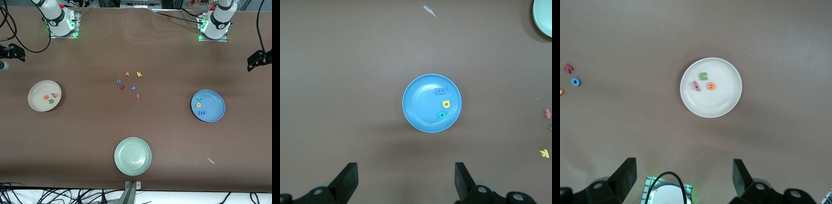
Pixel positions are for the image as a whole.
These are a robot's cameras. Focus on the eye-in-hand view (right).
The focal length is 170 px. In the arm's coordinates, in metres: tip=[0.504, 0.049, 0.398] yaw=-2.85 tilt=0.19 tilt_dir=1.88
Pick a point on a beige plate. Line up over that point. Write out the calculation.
Beige plate: at (723, 104)
Spot straight below the gripper: (691, 84)
Gap right in the picture ~ 0.107 m
Gap up in the picture ~ -0.071 m
Picture right, in the arm's axes = (cos(yaw), sin(yaw)) = (cos(-2.85), sin(-2.85)) = (-0.958, -0.287)
Picture up, in the arm's axes = (-sin(yaw), cos(yaw)) = (0.287, -0.958)
Move = gap right * picture right + gap up * picture up = 0.107 * (-0.958, -0.287) + (-0.071) * (0.287, -0.958) = (-0.123, 0.037) m
Target = tip + move = (0.504, 0.049) + (-0.123, 0.037) = (0.381, 0.086) m
Distance to move = sqrt((-0.123)**2 + 0.037**2) = 0.128 m
Lined up before moving (within 0.02 m)? 0.128 >= 0.02, so no
